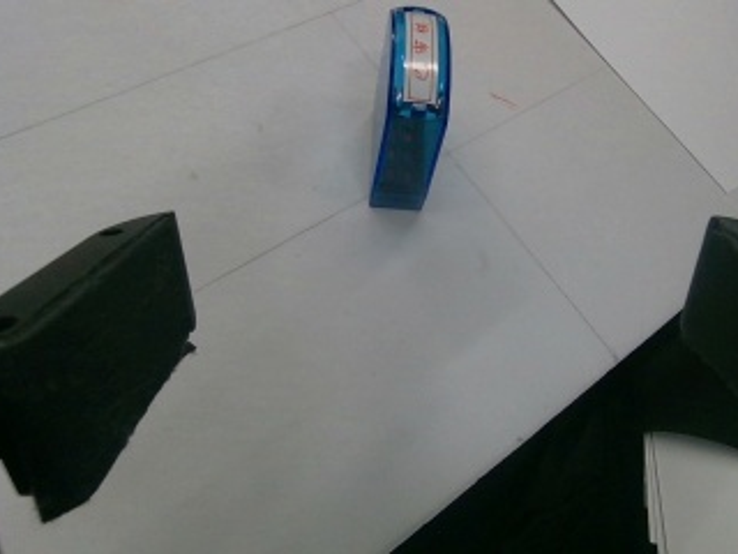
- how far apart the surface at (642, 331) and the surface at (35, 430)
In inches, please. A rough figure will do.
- 7 in
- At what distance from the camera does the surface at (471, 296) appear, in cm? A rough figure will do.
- 18 cm
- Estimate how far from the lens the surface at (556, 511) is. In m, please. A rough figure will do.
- 0.16 m
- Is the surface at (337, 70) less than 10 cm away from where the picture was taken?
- no
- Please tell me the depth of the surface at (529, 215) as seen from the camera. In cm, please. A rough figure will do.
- 20 cm
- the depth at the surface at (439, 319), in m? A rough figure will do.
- 0.18 m
